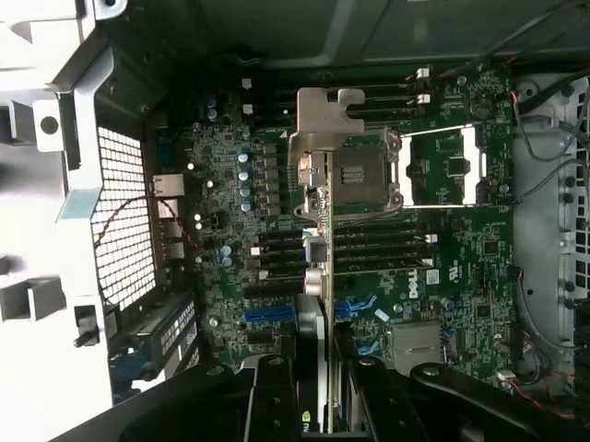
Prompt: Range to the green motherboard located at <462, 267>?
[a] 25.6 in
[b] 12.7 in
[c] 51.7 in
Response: b

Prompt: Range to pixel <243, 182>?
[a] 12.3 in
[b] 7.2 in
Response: a

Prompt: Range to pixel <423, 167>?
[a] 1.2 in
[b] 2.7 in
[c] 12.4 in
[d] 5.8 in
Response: c

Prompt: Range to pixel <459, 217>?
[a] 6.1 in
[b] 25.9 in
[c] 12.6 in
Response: c

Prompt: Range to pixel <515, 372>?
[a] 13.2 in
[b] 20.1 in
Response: a

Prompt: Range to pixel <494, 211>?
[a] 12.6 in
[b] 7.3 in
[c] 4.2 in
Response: a

